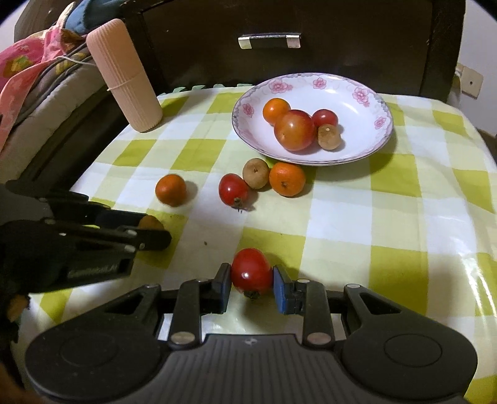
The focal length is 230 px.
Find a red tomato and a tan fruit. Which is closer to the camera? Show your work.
Red tomato: at (251, 268), depth ≈ 13.7 cm
Tan fruit: at (256, 170), depth ≈ 21.3 cm
Comparison: 13.7 < 21.3
Closer: red tomato
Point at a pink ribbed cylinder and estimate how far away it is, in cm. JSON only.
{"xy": [109, 44], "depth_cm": 19.3}
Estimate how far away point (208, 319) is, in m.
0.170
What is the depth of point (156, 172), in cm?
27.1
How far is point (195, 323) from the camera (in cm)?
6.5
